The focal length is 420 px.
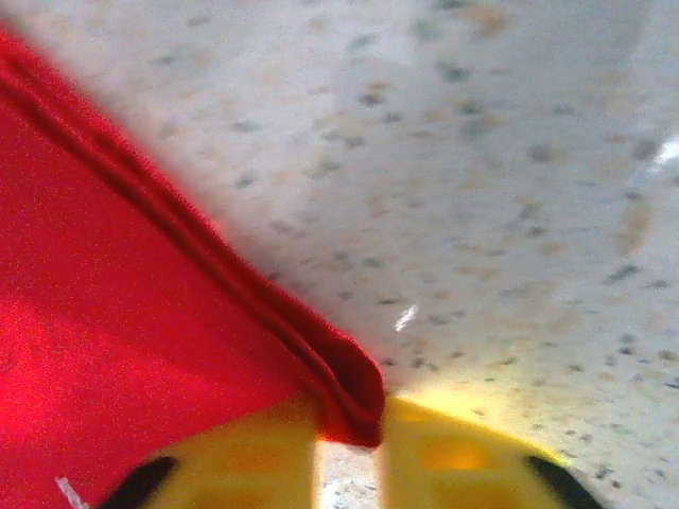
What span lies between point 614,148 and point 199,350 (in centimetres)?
8.0

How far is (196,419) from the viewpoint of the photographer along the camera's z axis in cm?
10.2

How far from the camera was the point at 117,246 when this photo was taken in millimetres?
77

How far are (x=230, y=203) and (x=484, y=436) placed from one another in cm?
5.8

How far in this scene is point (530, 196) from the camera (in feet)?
0.180

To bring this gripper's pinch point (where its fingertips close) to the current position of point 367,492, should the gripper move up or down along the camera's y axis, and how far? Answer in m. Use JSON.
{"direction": "down", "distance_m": 0.031}

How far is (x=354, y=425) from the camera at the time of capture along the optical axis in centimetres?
8.6

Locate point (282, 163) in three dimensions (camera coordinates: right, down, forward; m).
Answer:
(-0.009, -0.014, 0.062)

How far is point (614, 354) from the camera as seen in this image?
6.6cm

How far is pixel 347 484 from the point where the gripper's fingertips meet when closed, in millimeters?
37

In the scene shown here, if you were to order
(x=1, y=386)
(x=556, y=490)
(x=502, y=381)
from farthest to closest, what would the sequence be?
(x=1, y=386)
(x=502, y=381)
(x=556, y=490)

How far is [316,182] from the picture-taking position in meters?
0.063

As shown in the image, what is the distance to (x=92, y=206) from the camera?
0.239 ft

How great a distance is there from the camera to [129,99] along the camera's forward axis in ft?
0.207

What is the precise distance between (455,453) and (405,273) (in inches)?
1.30

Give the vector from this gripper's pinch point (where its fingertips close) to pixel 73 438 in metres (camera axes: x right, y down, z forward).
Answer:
(-0.081, 0.019, 0.030)

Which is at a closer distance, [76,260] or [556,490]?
[556,490]

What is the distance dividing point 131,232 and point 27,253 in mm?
27

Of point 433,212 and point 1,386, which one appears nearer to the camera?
point 433,212

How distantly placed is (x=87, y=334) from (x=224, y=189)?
0.178 feet

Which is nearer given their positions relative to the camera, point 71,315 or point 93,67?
point 93,67

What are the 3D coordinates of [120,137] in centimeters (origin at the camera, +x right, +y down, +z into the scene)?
(-3.6, -2.0, 6.6)

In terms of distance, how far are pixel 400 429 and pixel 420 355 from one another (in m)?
0.014

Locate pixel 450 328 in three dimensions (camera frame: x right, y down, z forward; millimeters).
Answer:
(19, 12, 72)

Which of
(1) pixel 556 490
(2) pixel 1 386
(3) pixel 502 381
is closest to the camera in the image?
(1) pixel 556 490

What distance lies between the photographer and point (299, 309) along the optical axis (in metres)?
0.077

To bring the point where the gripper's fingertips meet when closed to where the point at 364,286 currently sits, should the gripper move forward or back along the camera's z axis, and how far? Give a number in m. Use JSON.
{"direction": "back", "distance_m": 0.021}
